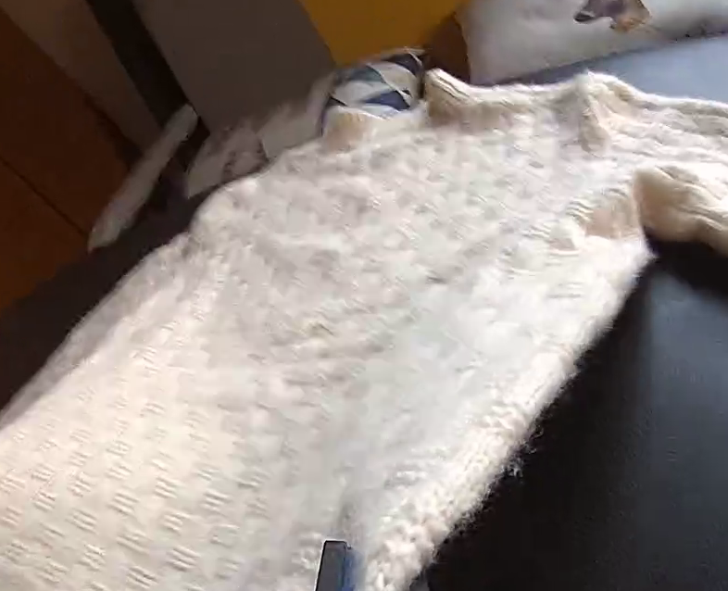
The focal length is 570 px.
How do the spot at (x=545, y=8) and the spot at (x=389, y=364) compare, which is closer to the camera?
The spot at (x=389, y=364) is closest.
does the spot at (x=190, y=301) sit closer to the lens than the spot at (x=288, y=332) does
no
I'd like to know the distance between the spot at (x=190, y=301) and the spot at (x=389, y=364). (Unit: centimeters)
It's about 24.5 centimetres.
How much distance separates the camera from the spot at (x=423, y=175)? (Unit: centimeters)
Looks like 43.2 centimetres.
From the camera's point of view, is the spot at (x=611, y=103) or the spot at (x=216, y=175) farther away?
It's the spot at (x=216, y=175).
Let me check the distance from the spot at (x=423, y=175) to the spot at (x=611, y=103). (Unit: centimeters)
Best guess: 15.3 centimetres.
